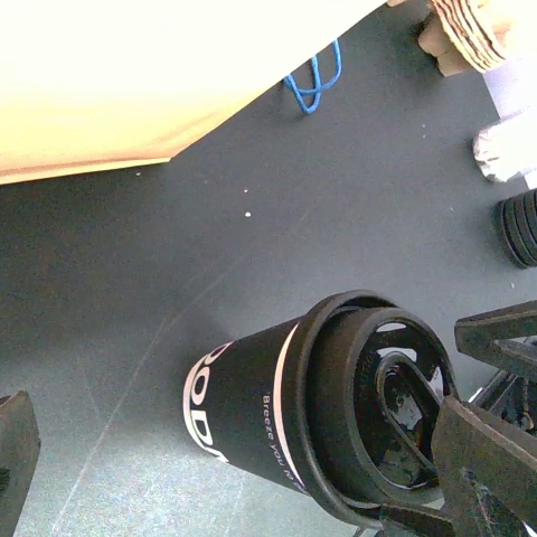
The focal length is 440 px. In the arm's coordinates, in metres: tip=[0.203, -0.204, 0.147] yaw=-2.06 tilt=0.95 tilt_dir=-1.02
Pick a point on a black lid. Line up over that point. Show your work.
Black lid: pixel (380, 371)
Where the gripper would land: (66, 421)
Gap right in the image ≈ 0.076 m
Gap up in the image ≈ 0.018 m
Image right, in the arm's axes = (cos(yaw), sin(yaw)) = (cos(-2.06), sin(-2.06)) = (-0.470, -0.883)
Image up, in the arm's axes = (-sin(yaw), cos(yaw)) = (0.883, -0.470)
Move = gap right × image right + gap up × image up = 0.076 × (-0.470, -0.883) + 0.018 × (0.883, -0.470) = (-0.020, -0.076) m
New position = tip + move = (0.203, -0.204) + (-0.020, -0.076) = (0.183, -0.280) m
Length of the move = √((-0.020)² + (-0.076)²) = 0.079 m
Lined up before the move (within 0.02 m)? 0.079 ≥ 0.02, so no
